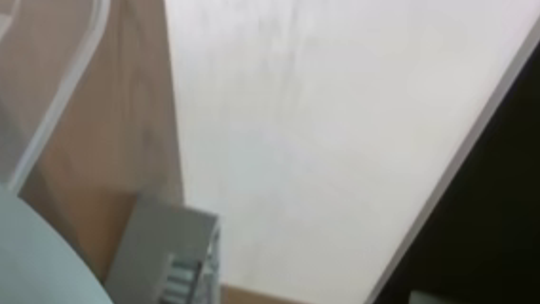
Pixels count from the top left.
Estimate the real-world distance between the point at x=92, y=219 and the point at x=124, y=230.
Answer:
Close to 4.9 inches.
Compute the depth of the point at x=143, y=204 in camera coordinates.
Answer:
Estimated at 28.2 inches.
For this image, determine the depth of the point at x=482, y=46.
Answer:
The depth is 26.2 inches.
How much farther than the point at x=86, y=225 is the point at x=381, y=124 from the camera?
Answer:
The point at x=381, y=124 is 8.9 inches farther back.
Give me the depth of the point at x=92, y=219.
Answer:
The camera is 22.4 inches from the point at x=92, y=219.
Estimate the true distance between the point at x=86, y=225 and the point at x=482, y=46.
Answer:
My estimate is 16.6 inches.
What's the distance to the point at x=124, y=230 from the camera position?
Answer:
It's 27.2 inches away.
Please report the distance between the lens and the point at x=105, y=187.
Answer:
I'd say 23.4 inches.
